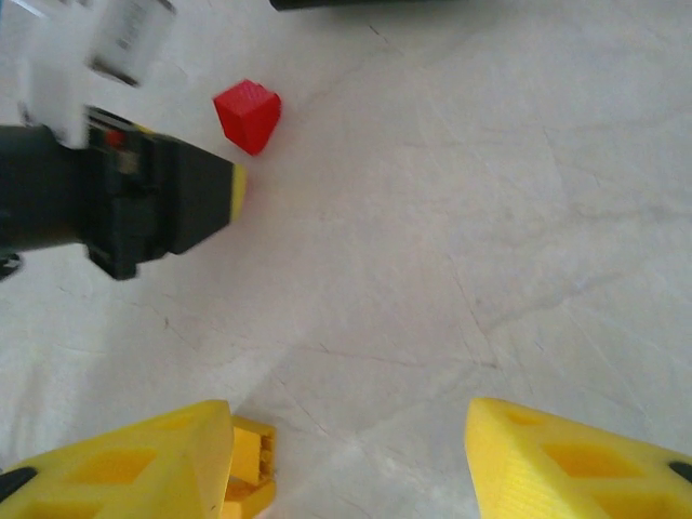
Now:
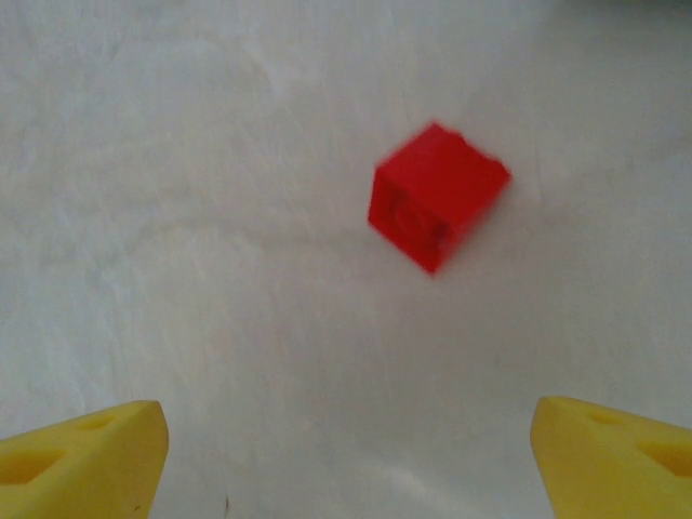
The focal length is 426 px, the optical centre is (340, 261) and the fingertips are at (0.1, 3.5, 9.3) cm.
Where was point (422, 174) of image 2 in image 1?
[239, 103]
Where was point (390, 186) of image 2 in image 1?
[229, 112]
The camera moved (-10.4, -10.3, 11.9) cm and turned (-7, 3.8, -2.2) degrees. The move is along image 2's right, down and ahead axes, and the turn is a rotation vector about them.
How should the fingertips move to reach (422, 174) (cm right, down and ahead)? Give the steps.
Match in image 1: (239, 103)
Lens distortion: small
Corrected for the turn = (239, 103) rotated by (7, -3.8, 2.2) degrees = (210, 32)
Disparity in x = 210 - 422 = -212 px
Pixels from centre = 210 - 340 = -130 px
Depth = (focal length * move right - pixels from centre * move ahead) / disparity = (426 * (-10.4) - (-130) * 11.9) / (-212) = (-4430.4 - (-1547)) / (-212) = -2883.4 / (-212) = 13.6 cm
Right of the camera = (x - centre x) * depth / focal length = (422 - 340) * 13.6 / 426 = 2.6 cm
Down from the camera = (y - centre y) * depth / focal length = (174 - 261) * 13.6 / 426 = -2.8 cm
Offset = (right, down, depth) - fingertips = (2.6, -2.8, 13.6) - (0.1, 3.5, 9.3) = (2.5, -6.3, 4.3) cm
Would closing now pinch that exact spot? no
